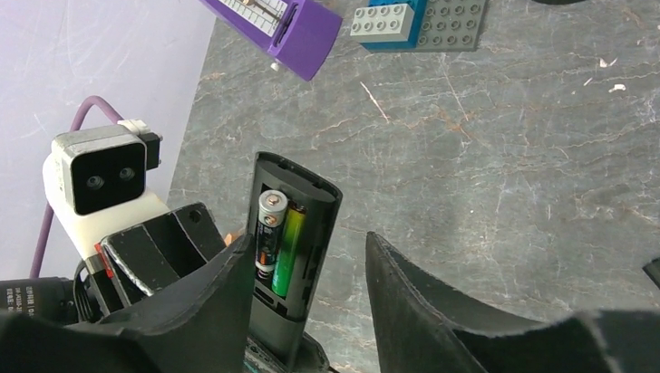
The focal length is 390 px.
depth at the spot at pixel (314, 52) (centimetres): 51.0
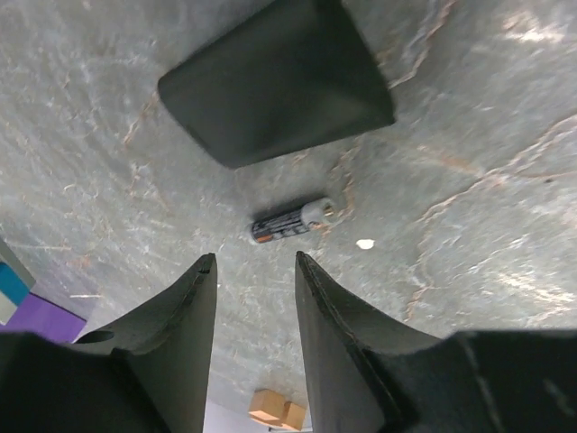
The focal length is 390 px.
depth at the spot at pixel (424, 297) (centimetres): 17.9
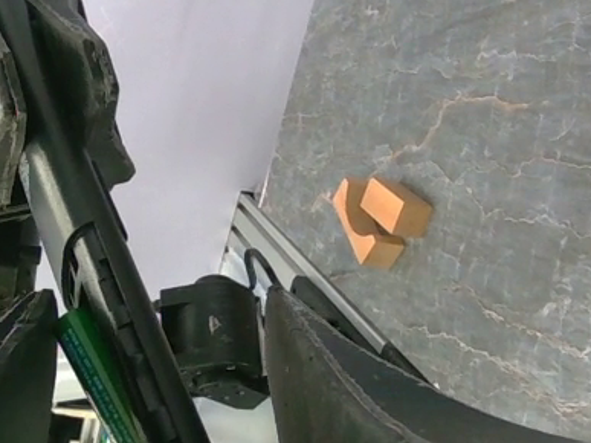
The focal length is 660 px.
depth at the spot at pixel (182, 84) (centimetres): 73.4
